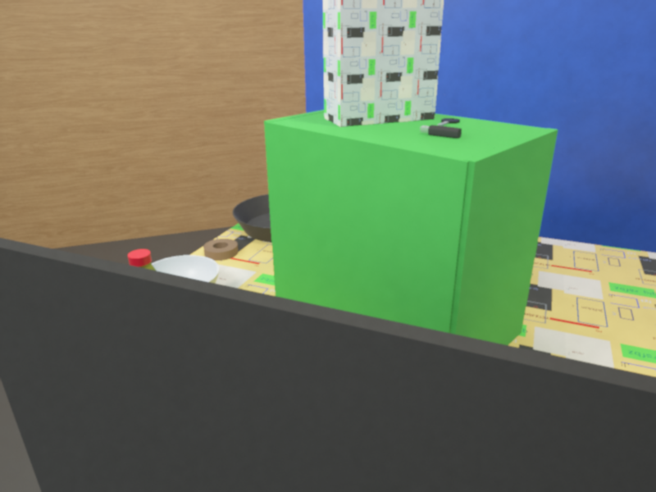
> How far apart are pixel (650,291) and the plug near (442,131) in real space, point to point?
approximately 0.566 meters
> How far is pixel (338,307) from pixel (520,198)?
approximately 0.293 meters
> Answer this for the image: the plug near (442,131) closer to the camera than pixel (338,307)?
yes
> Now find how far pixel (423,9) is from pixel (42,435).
approximately 0.801 meters
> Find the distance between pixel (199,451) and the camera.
approximately 0.586 meters
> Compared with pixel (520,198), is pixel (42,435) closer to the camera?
no
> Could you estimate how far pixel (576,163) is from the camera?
approximately 1.258 meters
